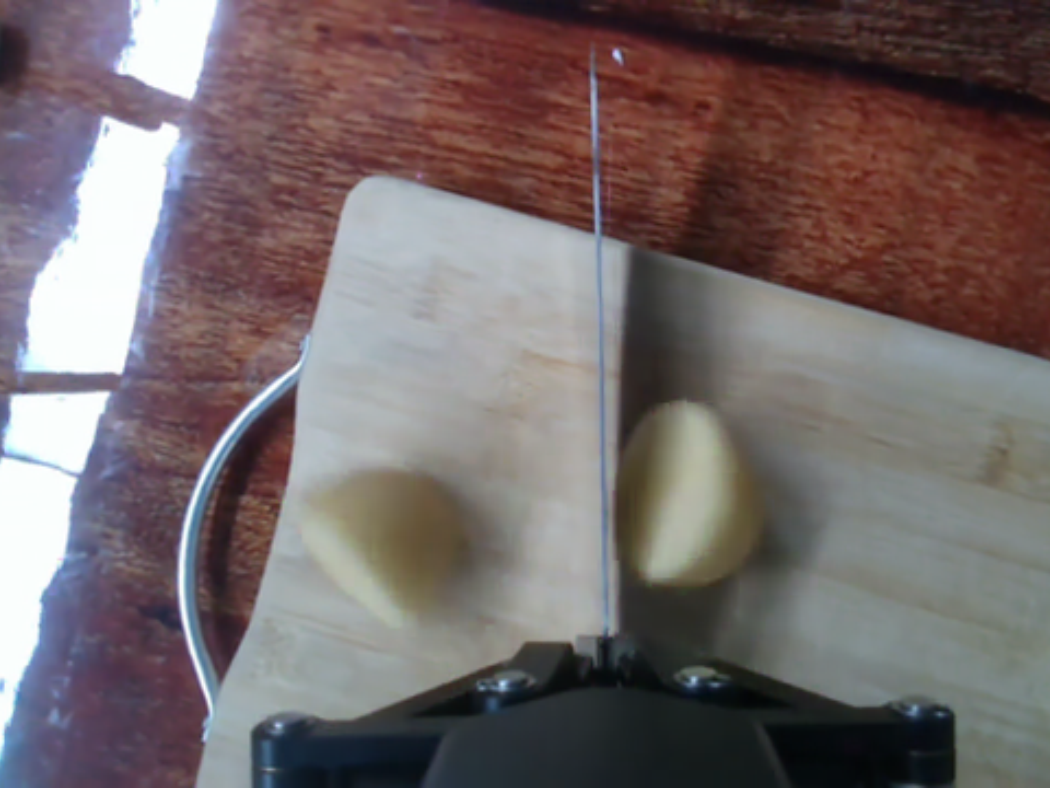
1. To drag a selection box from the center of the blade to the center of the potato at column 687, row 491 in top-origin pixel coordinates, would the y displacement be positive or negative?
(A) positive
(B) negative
(A)
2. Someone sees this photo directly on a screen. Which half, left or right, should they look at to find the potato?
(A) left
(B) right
(B)
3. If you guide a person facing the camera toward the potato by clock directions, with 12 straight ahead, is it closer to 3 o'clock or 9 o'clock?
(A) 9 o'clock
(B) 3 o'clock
(A)
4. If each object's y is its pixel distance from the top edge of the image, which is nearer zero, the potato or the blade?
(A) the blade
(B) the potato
(A)
